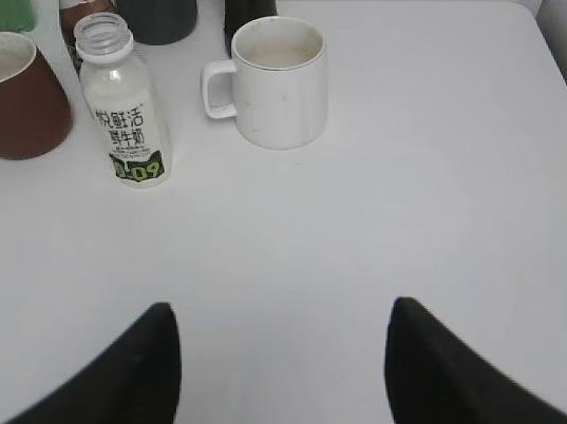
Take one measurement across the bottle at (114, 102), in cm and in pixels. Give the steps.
Actual span ≈ 4.8 cm
Opposite edges: (90, 110), (152, 90)
Apparent span = √((152 - 90)² + (110 - 90)²) = 65 px
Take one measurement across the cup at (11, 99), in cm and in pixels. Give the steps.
Actual span ≈ 11.0 cm
Opposite edges: (11, 33), (11, 158)
Apparent span = 158 - 33 = 125 px
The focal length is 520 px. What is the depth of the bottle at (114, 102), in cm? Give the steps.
Depth = focal length · actual span / apparent span = 520 · 4.8 / 65 = 38.4 cm
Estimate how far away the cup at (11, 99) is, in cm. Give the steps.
Depth = focal length · actual span / apparent span = 520 · 11.0 / 125 = 45.8 cm
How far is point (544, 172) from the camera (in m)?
0.454
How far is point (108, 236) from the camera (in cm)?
41.9
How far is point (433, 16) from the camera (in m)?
0.600
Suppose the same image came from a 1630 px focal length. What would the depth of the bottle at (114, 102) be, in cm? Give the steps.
Depth = focal length · actual span / apparent span = 1630 · 4.8 / 65 = 120.4 cm
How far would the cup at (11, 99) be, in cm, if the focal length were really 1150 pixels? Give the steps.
Depth = focal length · actual span / apparent span = 1150 · 11.0 / 125 = 101.2 cm
